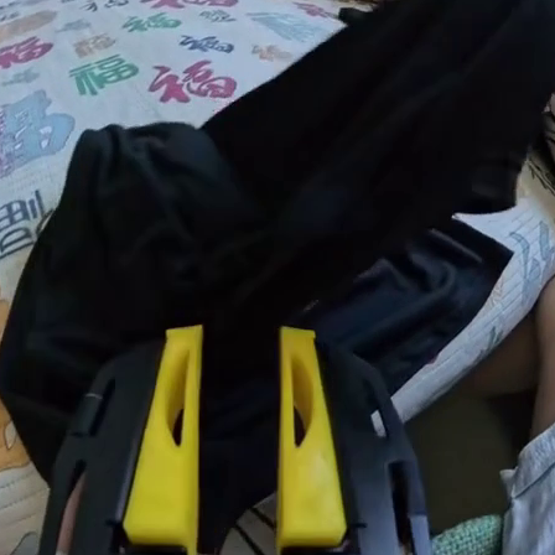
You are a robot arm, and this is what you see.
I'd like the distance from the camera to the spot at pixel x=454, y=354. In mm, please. The camera is 328 mm from the spot at pixel x=454, y=354.
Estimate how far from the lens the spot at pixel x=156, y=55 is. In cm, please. 44.9 cm or so.
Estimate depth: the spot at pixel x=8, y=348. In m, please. 0.195 m.
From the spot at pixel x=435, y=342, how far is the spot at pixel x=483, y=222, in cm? roughly 20.3 cm
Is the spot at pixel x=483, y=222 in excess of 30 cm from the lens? Yes.
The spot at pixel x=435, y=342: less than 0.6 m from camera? Yes.
